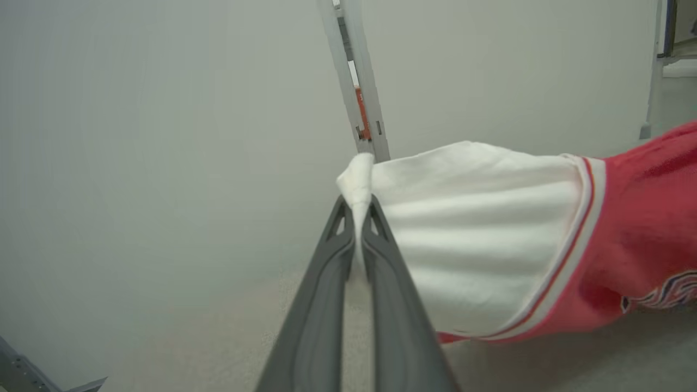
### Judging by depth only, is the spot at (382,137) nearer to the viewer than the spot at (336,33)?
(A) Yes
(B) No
(B)

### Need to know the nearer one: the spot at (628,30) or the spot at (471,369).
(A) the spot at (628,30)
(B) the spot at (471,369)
(B)

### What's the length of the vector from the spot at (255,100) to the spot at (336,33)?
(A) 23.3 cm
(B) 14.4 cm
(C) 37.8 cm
(A)

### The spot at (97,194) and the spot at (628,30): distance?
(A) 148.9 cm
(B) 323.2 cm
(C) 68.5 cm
(A)

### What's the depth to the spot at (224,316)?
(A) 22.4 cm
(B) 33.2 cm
(B)

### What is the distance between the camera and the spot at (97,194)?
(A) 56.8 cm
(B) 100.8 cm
(A)

